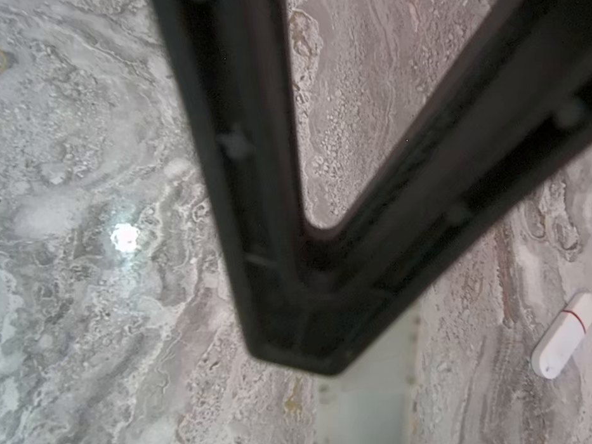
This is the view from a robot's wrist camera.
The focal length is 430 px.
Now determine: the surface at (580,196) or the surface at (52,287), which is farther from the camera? the surface at (580,196)
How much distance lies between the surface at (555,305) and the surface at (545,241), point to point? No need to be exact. about 4 centimetres
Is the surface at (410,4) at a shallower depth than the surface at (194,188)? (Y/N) N
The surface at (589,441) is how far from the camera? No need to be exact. about 23 centimetres
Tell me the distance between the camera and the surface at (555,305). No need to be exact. about 23 centimetres
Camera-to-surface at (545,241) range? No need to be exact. about 24 centimetres
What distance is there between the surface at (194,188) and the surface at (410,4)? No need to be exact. about 15 centimetres
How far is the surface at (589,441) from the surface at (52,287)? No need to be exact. about 29 centimetres
